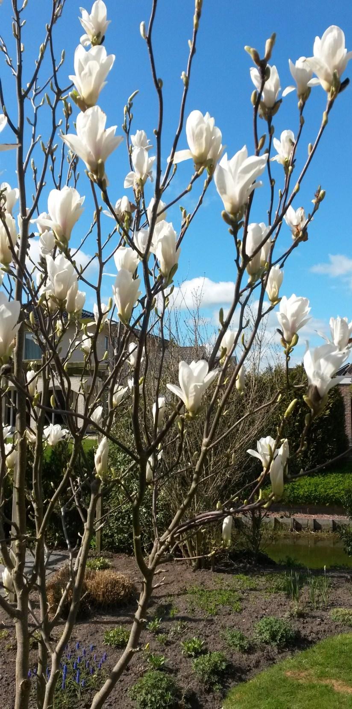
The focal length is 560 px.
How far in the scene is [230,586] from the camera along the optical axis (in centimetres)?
510

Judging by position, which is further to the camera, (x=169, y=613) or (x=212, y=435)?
(x=169, y=613)

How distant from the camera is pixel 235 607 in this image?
14.8ft

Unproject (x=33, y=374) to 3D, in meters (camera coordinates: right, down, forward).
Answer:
(-0.54, 0.08, 2.14)

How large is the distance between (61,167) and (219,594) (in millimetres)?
3972

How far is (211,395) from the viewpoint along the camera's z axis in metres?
5.07

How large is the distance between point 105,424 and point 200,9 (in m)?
0.94

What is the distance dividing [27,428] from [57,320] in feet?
1.42

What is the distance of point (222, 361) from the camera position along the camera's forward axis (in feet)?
5.11

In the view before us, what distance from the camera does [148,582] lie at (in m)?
1.29

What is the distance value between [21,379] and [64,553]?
4928mm

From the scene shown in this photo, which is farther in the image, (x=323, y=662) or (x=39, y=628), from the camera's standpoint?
(x=323, y=662)

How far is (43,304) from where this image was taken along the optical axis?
5.63ft

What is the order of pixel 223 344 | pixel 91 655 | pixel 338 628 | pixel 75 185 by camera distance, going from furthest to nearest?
pixel 338 628
pixel 91 655
pixel 75 185
pixel 223 344

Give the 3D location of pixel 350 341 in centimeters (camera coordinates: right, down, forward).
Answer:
(45, -3, 145)

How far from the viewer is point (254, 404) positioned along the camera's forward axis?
5.66 m

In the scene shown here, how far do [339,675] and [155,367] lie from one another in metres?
3.51

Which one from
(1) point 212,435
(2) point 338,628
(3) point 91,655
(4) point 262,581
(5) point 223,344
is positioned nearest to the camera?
(1) point 212,435

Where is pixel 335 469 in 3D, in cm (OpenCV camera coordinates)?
(338, 243, 1192)

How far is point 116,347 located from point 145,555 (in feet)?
16.0

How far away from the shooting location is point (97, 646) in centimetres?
383

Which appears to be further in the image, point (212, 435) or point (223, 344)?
point (223, 344)

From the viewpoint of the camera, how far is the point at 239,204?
1056 millimetres
